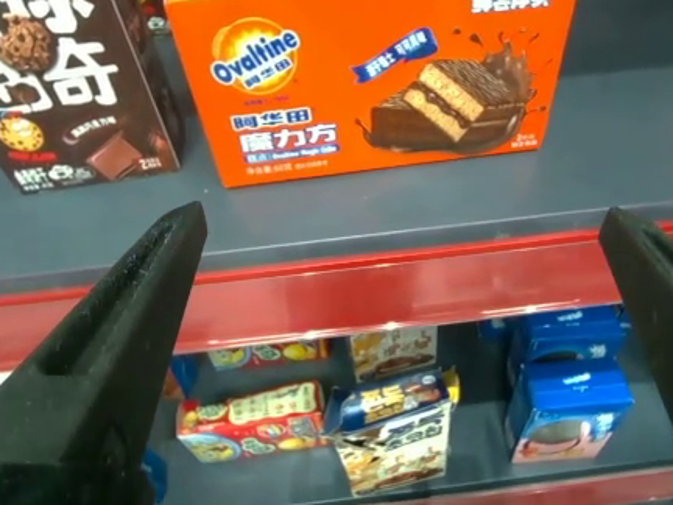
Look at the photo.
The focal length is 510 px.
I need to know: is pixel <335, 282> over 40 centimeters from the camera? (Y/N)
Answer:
N
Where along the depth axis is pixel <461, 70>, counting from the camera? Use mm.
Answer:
239 millimeters
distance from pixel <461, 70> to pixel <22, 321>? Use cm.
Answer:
24.4 centimeters
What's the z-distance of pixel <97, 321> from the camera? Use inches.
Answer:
3.6 inches
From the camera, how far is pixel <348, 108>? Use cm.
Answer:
24.9 centimeters
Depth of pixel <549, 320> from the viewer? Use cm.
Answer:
53.1 centimeters
